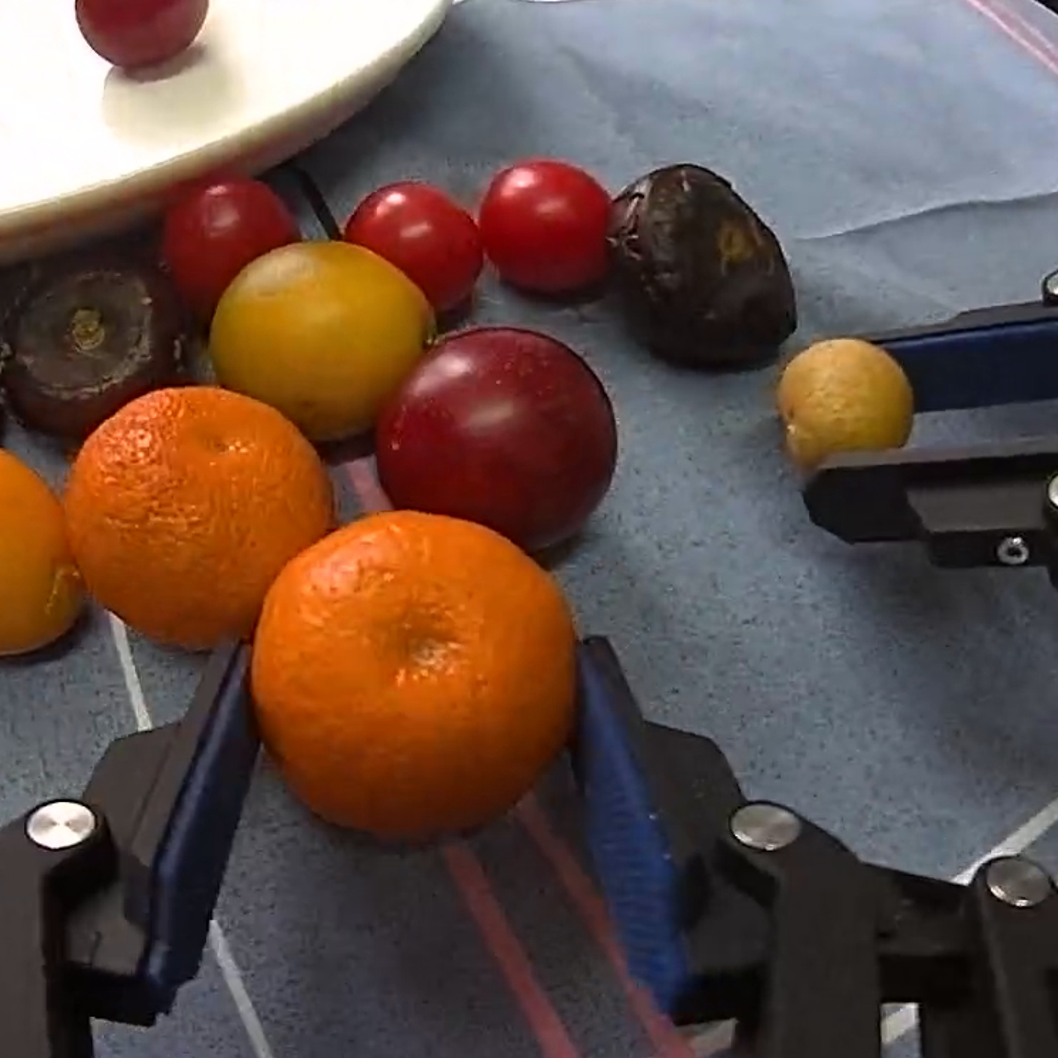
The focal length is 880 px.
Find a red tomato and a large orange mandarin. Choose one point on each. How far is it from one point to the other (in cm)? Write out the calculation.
Red tomato: at (410, 225), depth ≈ 17.5 cm
Large orange mandarin: at (418, 654), depth ≈ 10.3 cm
Difference across the image ≈ 7.0 cm
Depth difference = 17.5 - 10.3 = 7.2 cm
Total distance = √(difference across the image² + depth difference²) = √(7.0² + 7.2²) = 10.0 cm
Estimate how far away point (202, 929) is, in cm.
7.9
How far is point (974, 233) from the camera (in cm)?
21.0
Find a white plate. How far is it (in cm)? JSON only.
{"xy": [23, 148], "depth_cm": 22.1}
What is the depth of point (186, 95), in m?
0.233
